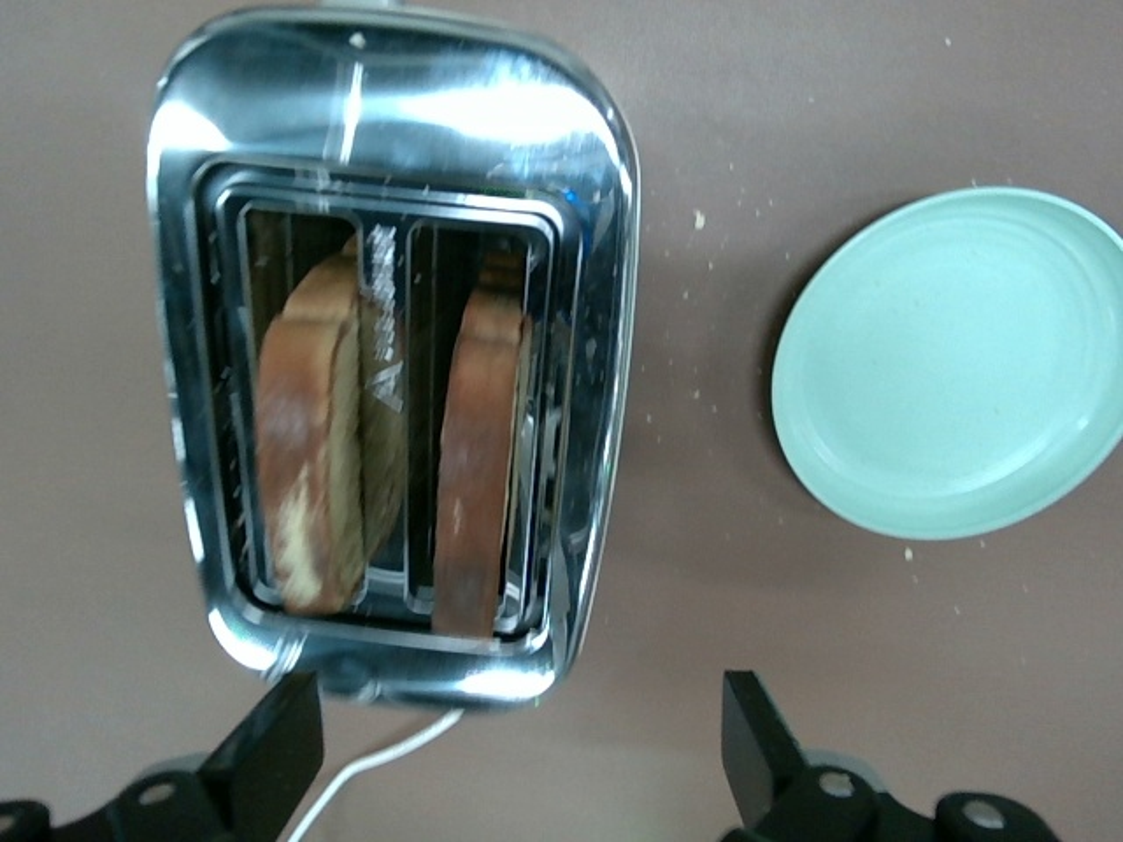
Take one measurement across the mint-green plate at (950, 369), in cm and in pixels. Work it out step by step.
Physical size: about 19.8 cm
Edges: (947, 193), (947, 537)
Size in the image = 537 - 193 = 344 px
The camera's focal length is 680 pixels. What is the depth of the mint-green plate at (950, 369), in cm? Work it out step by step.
Depth = focal length * physical size / size in the image = 680 * 19.8 / 344 = 39.1 cm
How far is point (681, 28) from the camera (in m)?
0.34
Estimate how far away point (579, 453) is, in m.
0.23
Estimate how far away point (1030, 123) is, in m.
0.34
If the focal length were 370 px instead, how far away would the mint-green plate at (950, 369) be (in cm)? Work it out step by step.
Depth = focal length * physical size / size in the image = 370 * 19.8 / 344 = 21.3 cm
